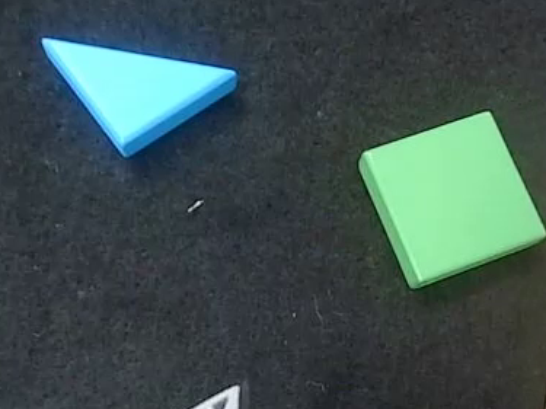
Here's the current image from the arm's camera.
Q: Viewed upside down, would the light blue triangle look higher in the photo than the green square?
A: no
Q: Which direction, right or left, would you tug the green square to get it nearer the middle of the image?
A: left
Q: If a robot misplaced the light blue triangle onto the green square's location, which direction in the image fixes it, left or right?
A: left
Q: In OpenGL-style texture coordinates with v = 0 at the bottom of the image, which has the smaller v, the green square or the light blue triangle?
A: the green square
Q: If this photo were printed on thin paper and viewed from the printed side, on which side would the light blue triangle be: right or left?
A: left
